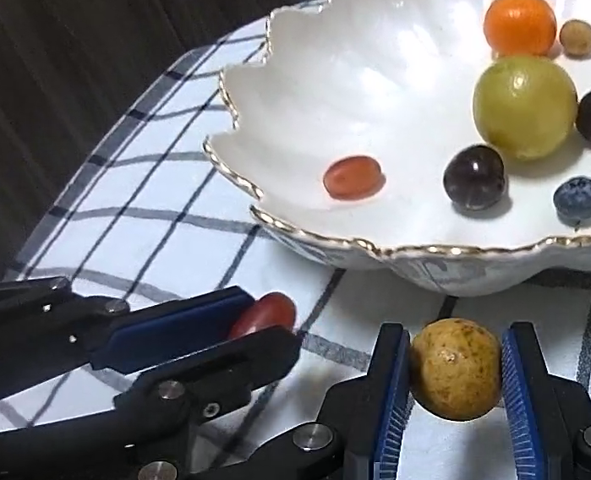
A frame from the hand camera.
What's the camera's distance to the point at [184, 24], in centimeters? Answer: 104 cm
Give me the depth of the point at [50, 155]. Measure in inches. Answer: 35 in
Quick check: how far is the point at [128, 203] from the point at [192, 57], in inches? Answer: 8 in
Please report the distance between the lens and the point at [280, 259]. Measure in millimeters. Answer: 262 mm
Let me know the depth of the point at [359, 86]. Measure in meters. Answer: 0.31 m
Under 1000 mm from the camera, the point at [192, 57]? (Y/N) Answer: Y
